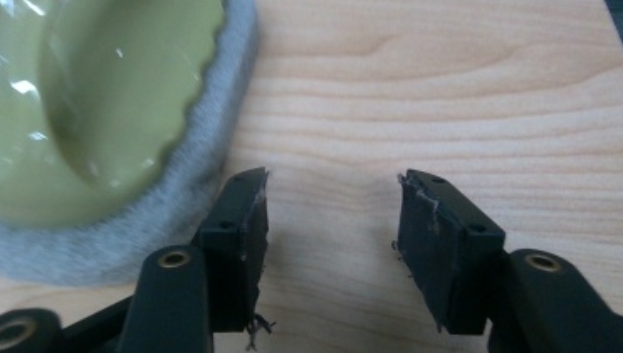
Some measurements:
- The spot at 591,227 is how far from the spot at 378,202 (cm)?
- About 6.4cm apart.
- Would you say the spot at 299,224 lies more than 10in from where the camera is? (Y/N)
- N
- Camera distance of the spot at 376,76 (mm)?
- The camera is 146mm from the spot at 376,76.
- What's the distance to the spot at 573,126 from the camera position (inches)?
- Somewhere near 5.2in.
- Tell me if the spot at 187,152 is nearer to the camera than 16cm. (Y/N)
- Y
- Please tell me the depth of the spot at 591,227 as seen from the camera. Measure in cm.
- Roughly 11.3cm from the viewpoint.
